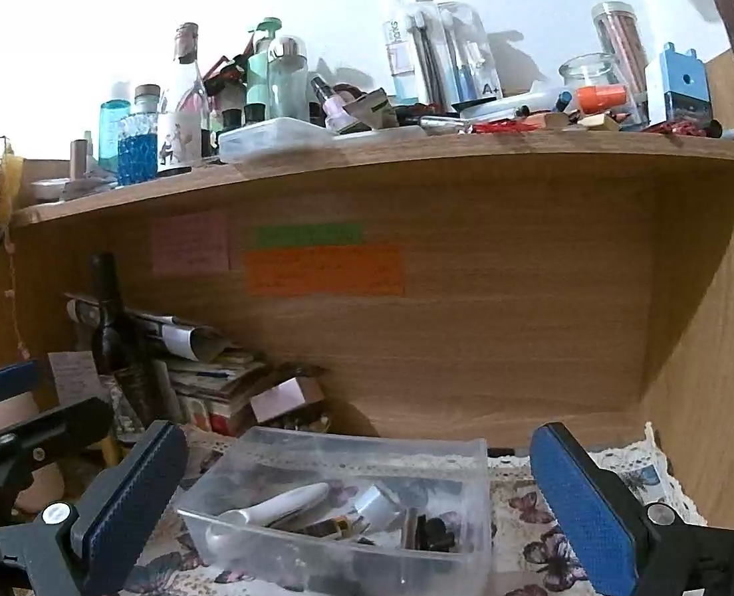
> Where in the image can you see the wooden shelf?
column 368, row 159
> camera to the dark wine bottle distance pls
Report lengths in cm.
40.4
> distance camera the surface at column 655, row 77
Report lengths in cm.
26.8
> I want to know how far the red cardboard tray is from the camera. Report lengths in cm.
Not in the image.
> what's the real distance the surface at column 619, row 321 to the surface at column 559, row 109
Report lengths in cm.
31.6
